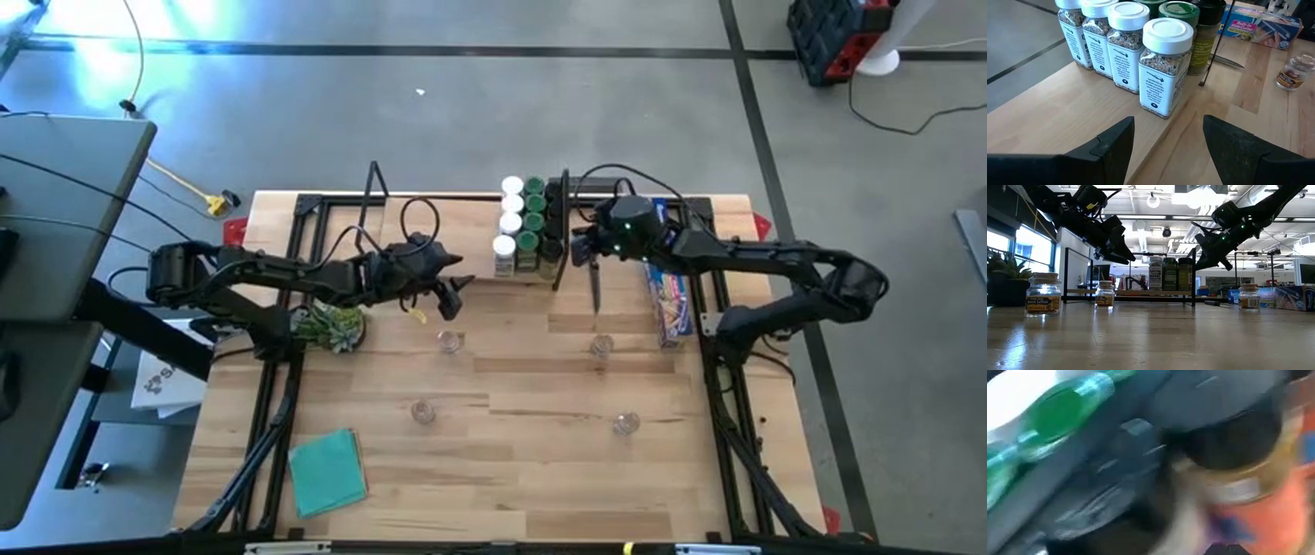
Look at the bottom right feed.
[request] How far apart, point to point, are point (1093, 521) and the dark-lidded jar at (1257, 467)?
[reply] 6.3 cm
[request] From this vantage point, how far off is point (1172, 424)?
[reply] 12.5 cm
[request] Depth of point (1080, 413) from the viewer?
[reply] 14.2 cm
[request] What distance is the dark-lidded jar at (1257, 467) from the camera at?
[reply] 12.7 cm
[request] what depth is point (1224, 378) at
[reply] 12.9 cm
